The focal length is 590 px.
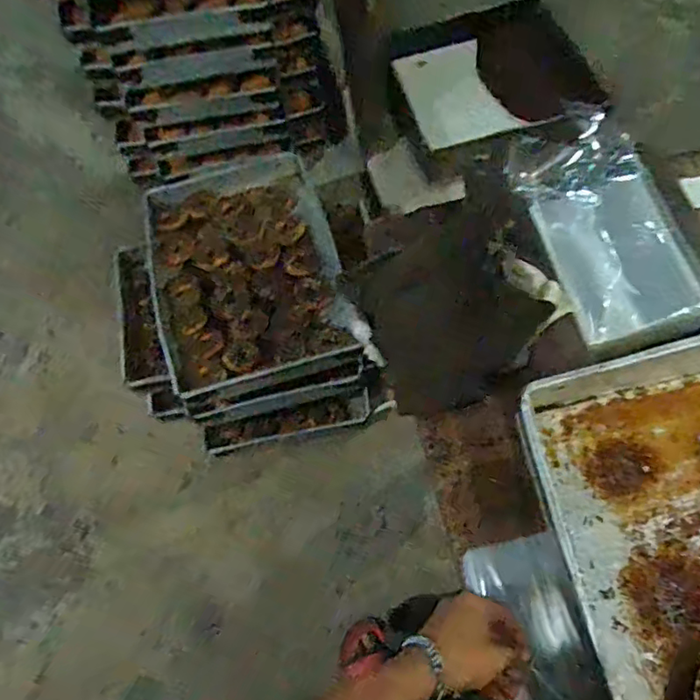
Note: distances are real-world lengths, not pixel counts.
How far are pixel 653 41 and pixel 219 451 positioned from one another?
2145 millimetres

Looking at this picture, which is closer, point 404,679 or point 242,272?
point 404,679

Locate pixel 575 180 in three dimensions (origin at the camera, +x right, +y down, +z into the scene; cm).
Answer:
(25.5, -18.7, 66.3)

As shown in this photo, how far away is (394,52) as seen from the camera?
5.988ft

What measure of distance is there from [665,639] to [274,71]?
1645 millimetres

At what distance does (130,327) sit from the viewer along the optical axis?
1.43 m

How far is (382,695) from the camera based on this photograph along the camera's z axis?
41.1 cm

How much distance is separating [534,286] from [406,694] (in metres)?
0.42

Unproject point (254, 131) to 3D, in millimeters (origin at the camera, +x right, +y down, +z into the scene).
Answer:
(-262, -611, 1814)

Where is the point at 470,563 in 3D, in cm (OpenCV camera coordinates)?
(11.6, 20.5, 53.4)

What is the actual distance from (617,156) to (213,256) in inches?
40.60

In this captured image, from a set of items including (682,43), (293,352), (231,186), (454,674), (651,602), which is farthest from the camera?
(682,43)

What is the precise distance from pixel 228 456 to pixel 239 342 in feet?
0.93

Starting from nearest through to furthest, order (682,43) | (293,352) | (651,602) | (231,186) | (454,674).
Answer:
(454,674) < (651,602) < (293,352) < (231,186) < (682,43)

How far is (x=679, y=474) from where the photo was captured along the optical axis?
0.51 meters

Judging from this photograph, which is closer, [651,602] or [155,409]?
[651,602]

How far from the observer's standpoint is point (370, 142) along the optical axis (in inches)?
79.55

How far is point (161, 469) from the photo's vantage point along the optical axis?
5.211ft

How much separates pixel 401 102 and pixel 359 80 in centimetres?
16.0

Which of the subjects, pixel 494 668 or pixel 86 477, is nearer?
pixel 494 668

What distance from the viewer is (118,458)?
4.896ft

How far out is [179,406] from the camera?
4.781 feet

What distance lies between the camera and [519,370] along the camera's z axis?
0.61 m
